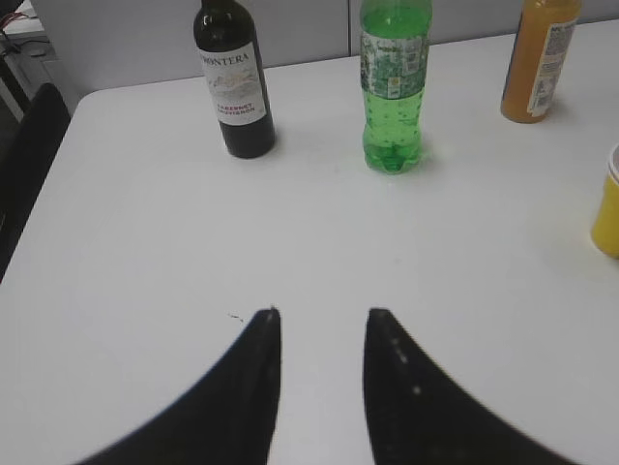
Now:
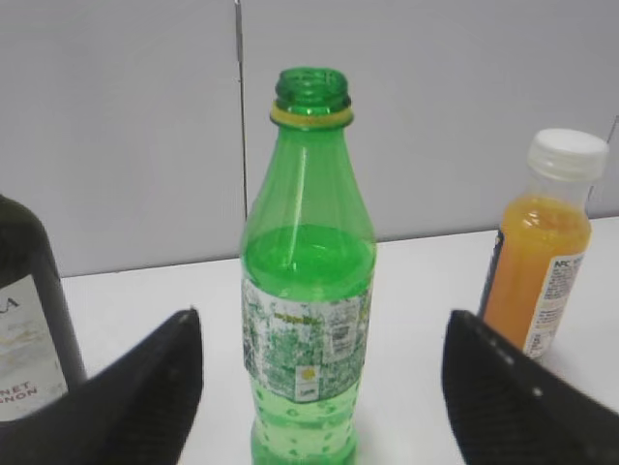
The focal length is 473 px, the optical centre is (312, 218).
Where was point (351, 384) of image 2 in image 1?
[417, 91]
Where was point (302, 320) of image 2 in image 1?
[392, 49]
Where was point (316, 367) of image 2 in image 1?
[399, 78]
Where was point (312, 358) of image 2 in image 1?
[397, 72]
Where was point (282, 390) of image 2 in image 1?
[381, 93]
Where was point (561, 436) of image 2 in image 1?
on the gripper
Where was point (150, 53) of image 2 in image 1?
out of view
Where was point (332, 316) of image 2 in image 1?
[407, 47]
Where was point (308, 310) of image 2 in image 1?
[395, 43]
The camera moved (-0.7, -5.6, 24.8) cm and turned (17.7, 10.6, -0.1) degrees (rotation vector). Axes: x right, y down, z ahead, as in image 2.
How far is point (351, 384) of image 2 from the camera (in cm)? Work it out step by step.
In image 1: (417, 91)
Lens distortion: small
Corrected for the turn = (417, 91) rotated by (-17.7, -10.6, 0.1) degrees = (325, 242)
Disparity in y = 242 − 384 = -142 px
Pixels from centre = 242 − 218 = 24 px
Depth = (focal length × move down − pixels from centre × move ahead) / disparity = (473 × (-5.6) − 24 × 24.8) / (-142) = (-2648.8 − 595.2) / (-142) = -3244 / (-142) = 22.8 cm
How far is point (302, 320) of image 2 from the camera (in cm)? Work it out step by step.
In image 1: (392, 49)
Lens distortion: small
Corrected for the turn = (392, 49) rotated by (-17.7, -10.6, 0.1) degrees = (301, 203)
Disparity in y = 203 − 320 = -117 px
Pixels from centre = 203 − 218 = -15 px
Depth = (focal length × move down − pixels from centre × move ahead) / disparity = (473 × (-5.6) − (-15) × 24.8) / (-117) = (-2648.8 − (-372)) / (-117) = -2276.8 / (-117) = 19.5 cm
